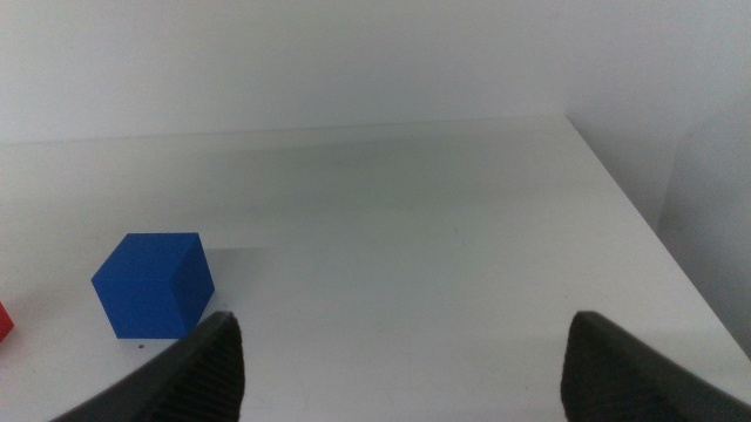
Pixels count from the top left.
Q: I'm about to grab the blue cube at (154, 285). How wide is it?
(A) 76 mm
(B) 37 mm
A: (A) 76 mm
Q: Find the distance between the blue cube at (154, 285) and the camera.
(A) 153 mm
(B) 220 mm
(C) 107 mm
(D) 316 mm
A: (D) 316 mm
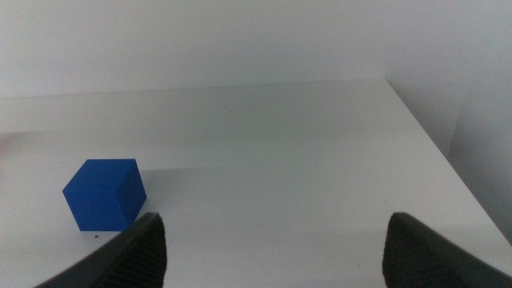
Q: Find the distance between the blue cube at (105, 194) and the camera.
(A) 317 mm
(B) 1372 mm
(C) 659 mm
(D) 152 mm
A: (A) 317 mm
